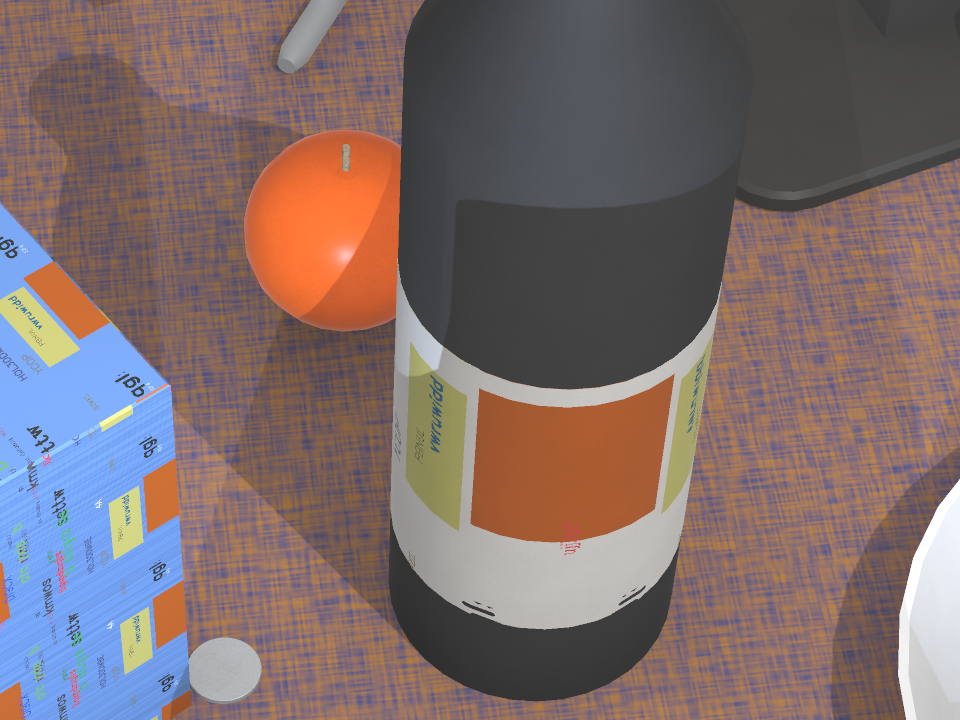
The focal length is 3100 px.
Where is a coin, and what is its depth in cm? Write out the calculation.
Position in the image: (224, 670)
Opposite edges: (189, 672), (261, 668)
Size in the image = sqrt((261 - 189)^2 + (672 - 668)^2) = 72 px
Real size ≈ 2.2 cm
Depth = focal length * real size / size in the image = 3100 * 2.2 / 72 = 94.7 cm
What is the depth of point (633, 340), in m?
0.80
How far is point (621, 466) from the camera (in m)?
0.85
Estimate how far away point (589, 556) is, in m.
0.88
